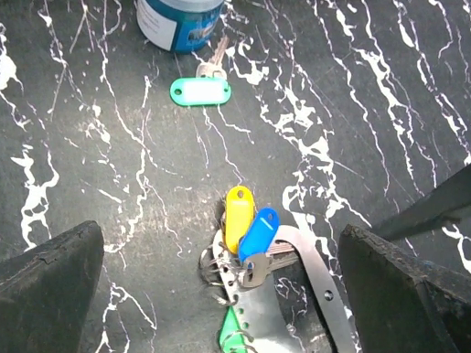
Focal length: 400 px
to line up with the gripper, the blue-tagged key near column 258, row 238 should go in the frame to the left.
For the green-tagged key near column 197, row 91 and the yellow key near column 240, row 199, the object farther from the fingertips of the gripper is the green-tagged key.
Considering only the image's vertical axis, the way the blue-tagged key near column 258, row 238 lies from the green-tagged key near column 197, row 91 is down.
